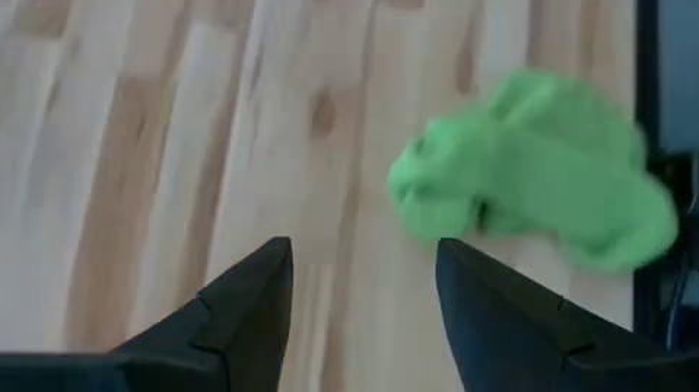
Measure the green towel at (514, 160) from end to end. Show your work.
True size ~ 19.7 cm
Edges: (408, 142), (673, 187)
Apparent size = sqrt((673 - 408)**2 + (187 - 142)**2) = 269 px
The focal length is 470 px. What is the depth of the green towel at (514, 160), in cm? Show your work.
Depth = focal length * true size / apparent size = 470 * 19.7 / 269 = 34.4 cm
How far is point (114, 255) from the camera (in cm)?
32.2
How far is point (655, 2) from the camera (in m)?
0.40
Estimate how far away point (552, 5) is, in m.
0.39
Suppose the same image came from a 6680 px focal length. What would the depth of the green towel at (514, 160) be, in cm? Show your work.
Depth = focal length * true size / apparent size = 6680 * 19.7 / 269 = 489.2 cm
